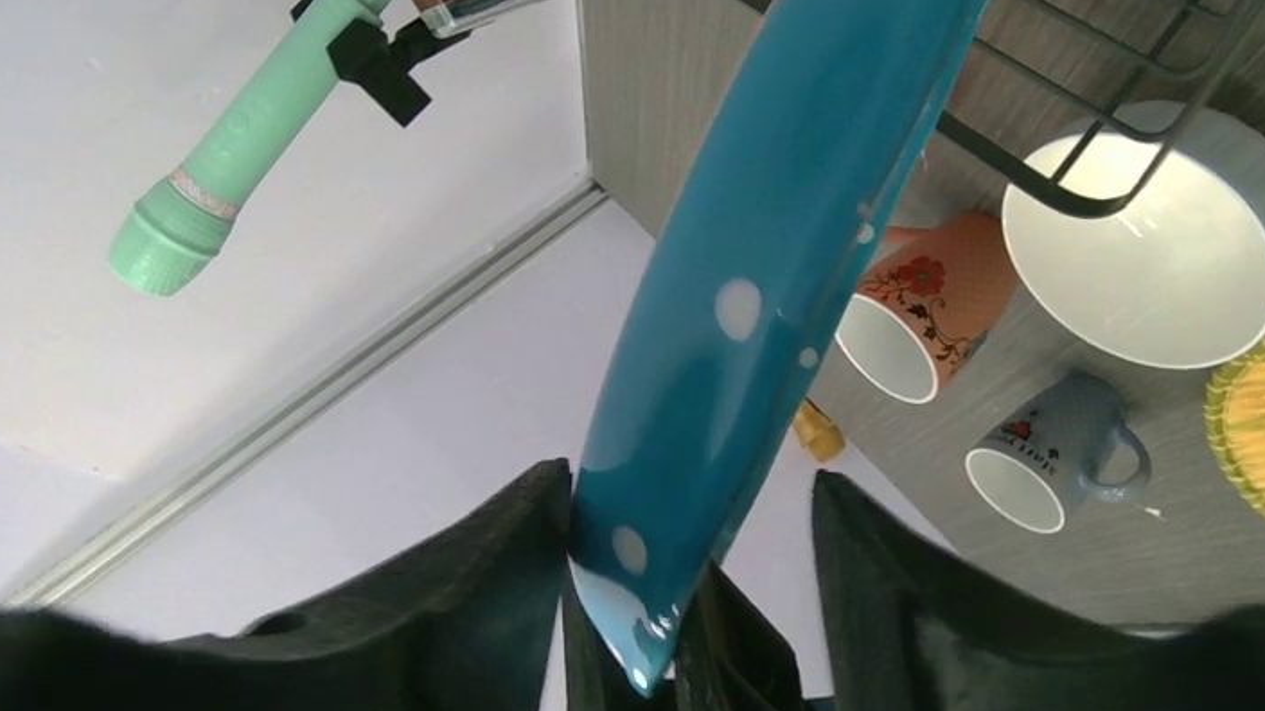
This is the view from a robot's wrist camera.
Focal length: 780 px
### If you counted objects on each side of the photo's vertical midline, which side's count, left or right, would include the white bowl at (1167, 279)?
right

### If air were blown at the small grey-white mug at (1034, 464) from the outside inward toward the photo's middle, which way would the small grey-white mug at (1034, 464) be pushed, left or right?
left

